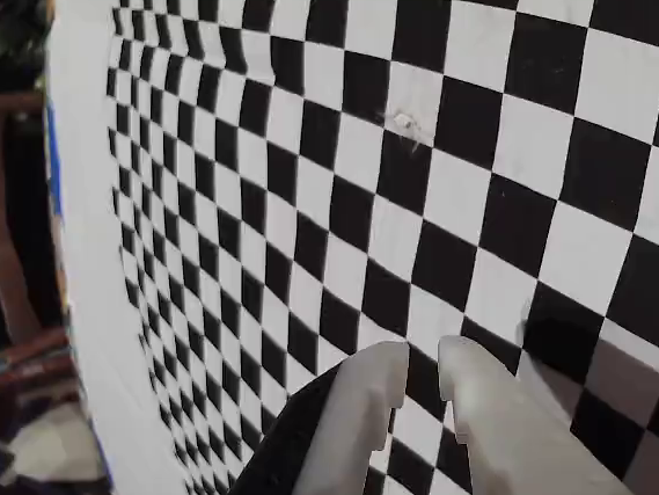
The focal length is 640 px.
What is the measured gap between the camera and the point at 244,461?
0.317 metres

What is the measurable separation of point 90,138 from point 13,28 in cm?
59.3

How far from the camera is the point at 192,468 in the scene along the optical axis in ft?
1.321

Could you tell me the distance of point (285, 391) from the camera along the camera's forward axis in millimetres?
257

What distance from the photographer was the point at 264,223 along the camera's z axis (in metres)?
0.243

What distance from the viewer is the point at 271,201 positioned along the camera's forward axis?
23.5 cm

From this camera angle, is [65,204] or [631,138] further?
[65,204]

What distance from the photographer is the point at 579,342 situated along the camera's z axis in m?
0.137

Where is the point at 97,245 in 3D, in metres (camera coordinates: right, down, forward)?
(-0.182, -0.002, 0.465)

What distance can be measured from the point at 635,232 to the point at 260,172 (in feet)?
0.492

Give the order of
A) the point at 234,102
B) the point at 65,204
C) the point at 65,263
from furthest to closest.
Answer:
1. the point at 65,263
2. the point at 65,204
3. the point at 234,102

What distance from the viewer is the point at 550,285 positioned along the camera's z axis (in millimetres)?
141

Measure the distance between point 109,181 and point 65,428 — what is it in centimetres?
102.3

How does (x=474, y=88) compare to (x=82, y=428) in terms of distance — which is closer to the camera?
(x=474, y=88)

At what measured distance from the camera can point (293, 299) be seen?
0.237 m

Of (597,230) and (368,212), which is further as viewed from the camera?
(368,212)

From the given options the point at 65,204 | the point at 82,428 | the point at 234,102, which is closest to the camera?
the point at 234,102

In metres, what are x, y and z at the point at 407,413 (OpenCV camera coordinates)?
(0.024, 0.053, 0.198)

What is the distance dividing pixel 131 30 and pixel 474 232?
10.31 inches

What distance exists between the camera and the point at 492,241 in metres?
0.153

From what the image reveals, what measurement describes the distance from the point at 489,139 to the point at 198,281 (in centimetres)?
19.6

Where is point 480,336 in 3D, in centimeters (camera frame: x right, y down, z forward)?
(3.9, 2.3, 16.2)

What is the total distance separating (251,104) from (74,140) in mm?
301
